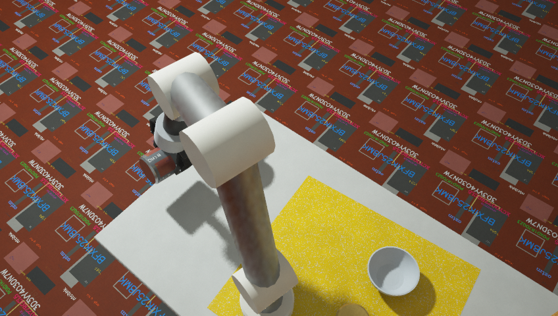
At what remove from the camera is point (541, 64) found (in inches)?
91.17

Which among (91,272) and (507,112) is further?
(507,112)

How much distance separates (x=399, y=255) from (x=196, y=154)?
0.63 metres

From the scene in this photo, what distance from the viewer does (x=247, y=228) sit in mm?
730

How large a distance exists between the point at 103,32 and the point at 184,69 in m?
1.93

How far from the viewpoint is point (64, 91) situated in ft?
7.42

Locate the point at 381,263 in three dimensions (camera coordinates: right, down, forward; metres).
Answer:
(0.231, 0.237, 1.069)

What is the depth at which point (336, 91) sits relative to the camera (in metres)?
2.23

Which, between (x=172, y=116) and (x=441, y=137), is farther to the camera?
(x=441, y=137)

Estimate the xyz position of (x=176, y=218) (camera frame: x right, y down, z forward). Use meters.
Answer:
(-0.251, 0.148, 1.153)

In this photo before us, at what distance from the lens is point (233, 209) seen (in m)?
0.70

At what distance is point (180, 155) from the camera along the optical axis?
102.0cm

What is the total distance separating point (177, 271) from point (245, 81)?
135.9 cm

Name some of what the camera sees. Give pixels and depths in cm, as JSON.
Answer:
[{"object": "bowl", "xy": [393, 271], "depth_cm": 106.2}]

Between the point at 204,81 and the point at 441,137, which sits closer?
the point at 204,81

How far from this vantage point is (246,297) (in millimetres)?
906

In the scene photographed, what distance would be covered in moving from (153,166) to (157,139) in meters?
0.11

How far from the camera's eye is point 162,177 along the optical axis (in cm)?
109.4
